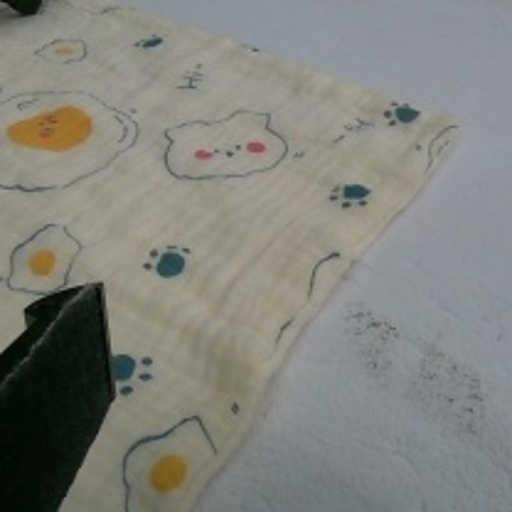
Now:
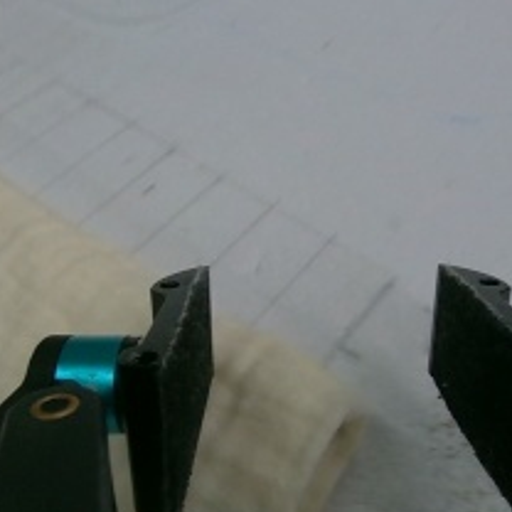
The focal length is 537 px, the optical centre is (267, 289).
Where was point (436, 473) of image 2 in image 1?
[350, 342]
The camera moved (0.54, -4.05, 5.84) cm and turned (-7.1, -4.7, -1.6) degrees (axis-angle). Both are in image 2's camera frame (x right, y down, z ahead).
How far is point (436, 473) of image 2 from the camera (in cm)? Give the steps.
In image 1: (350, 342)
Lens distortion: small
With the camera's turn undone = (350, 342) rotated by (7.1, 4.7, 1.6) degrees = (395, 279)
Parallax in y = 279 − 473 = -194 px
Pixels from centre = 279 − 289 = -10 px
Depth = (focal length × move down − pixels from centre × move ahead) / parallax = (537 × (-4.05) − (-10) × 5.84) / (-194) = (-2174.85 − (-58.4)) / (-194) = -2116.45 / (-194) = 10.9 cm
